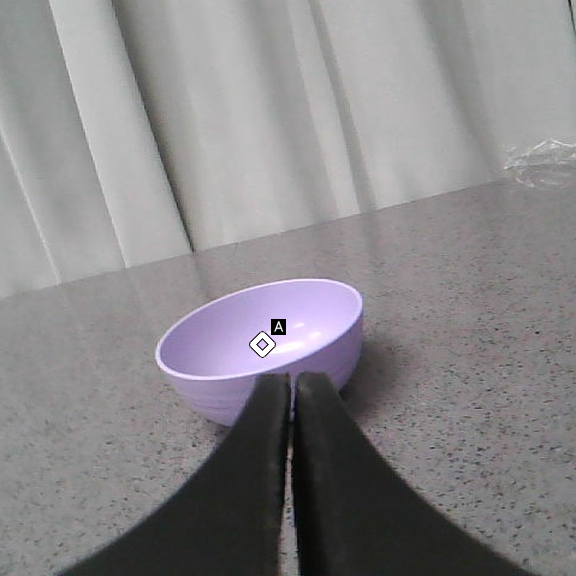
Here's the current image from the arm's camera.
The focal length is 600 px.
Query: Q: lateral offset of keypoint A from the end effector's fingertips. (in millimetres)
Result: left: 20
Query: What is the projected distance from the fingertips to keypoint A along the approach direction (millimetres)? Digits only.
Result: 280
